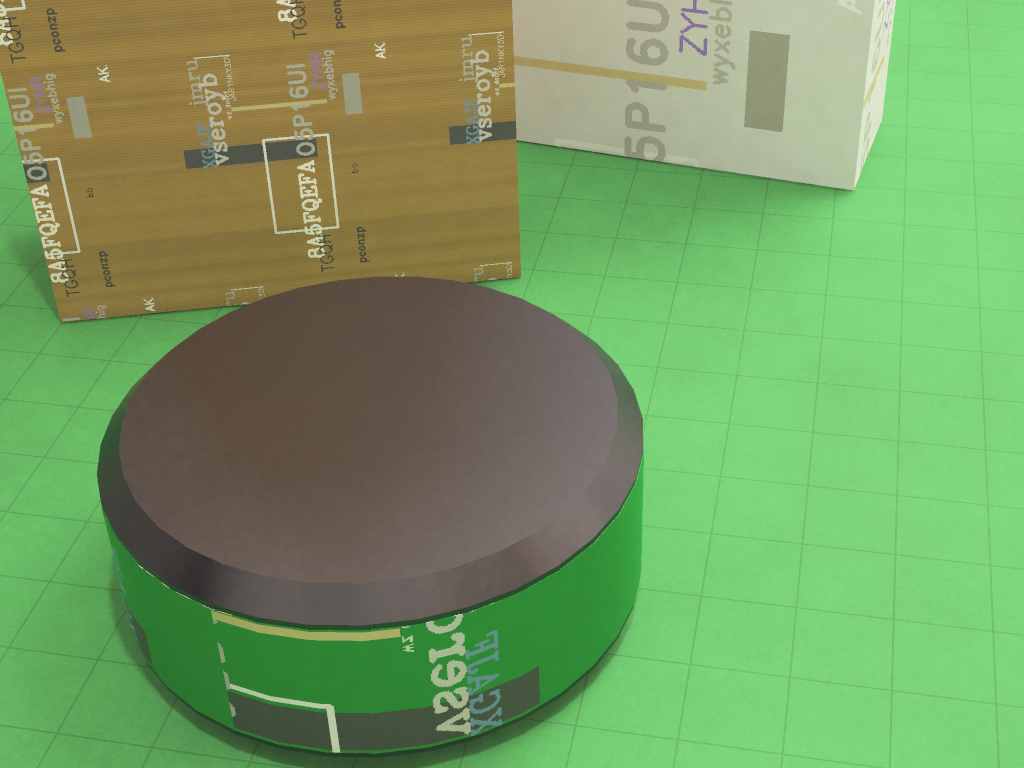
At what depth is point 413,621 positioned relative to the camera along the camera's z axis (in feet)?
0.718

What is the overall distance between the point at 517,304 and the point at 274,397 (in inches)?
1.79

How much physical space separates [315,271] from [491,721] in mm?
128

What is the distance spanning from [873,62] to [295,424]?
17.6 cm

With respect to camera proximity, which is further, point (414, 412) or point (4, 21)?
point (4, 21)

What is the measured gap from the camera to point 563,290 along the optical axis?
33.9 centimetres

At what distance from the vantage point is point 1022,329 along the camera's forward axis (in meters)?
0.322

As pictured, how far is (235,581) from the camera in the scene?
0.728 ft

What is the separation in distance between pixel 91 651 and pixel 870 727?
12.3cm

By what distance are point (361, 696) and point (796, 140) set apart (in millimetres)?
190

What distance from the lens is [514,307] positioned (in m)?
0.272

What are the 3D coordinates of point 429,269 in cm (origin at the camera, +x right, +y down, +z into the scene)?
(-1.7, -2.4, 33.8)

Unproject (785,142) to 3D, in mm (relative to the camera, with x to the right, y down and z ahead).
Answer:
(62, -55, 366)

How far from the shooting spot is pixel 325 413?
0.250m

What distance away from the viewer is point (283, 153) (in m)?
0.318

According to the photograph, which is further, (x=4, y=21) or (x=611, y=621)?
(x=4, y=21)

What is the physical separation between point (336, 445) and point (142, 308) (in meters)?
0.107

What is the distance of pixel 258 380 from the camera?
0.844 ft

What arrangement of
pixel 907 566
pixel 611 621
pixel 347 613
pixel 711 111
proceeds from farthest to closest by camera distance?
pixel 711 111, pixel 907 566, pixel 611 621, pixel 347 613

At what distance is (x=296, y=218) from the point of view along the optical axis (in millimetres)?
327

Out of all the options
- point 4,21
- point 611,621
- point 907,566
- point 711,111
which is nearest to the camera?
point 611,621

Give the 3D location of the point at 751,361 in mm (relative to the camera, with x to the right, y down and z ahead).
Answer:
(47, -4, 316)

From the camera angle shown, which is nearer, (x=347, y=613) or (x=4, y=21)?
(x=347, y=613)
